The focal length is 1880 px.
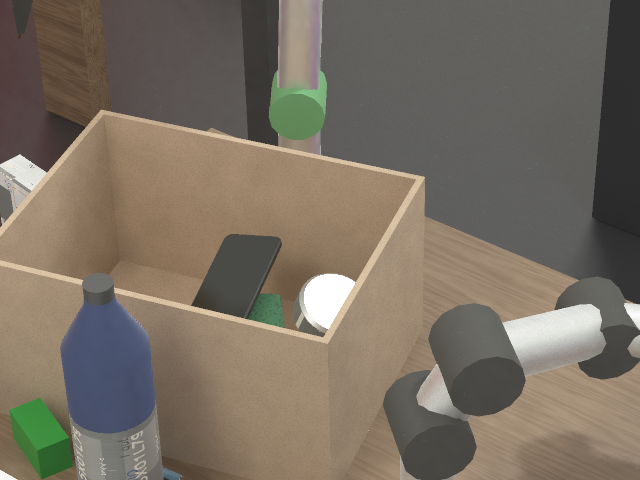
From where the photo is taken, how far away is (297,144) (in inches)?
89.53

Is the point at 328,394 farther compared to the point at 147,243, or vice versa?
the point at 147,243

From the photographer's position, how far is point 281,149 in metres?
2.129

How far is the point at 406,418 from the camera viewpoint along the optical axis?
1.817 metres

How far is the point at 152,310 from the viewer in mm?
1926

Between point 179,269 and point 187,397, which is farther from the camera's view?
point 179,269

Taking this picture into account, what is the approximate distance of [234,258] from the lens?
2106mm

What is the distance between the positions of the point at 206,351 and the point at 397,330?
0.883 ft

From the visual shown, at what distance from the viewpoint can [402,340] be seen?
213.8 centimetres

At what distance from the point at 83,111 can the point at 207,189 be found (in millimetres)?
1660

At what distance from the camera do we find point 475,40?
4.076m

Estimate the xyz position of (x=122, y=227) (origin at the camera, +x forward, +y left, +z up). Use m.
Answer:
(2.290, 0.241, 0.015)

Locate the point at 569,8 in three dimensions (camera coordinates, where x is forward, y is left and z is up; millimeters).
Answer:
(4175, -554, 514)

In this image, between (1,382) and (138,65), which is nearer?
(1,382)

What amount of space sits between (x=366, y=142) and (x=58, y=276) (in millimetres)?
1874

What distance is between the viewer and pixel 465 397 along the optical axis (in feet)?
5.832

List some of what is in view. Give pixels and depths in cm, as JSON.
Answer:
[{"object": "phone", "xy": [238, 274], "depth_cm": 208.5}, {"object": "bottle", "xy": [110, 389], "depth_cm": 182.6}]

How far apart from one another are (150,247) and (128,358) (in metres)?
0.486
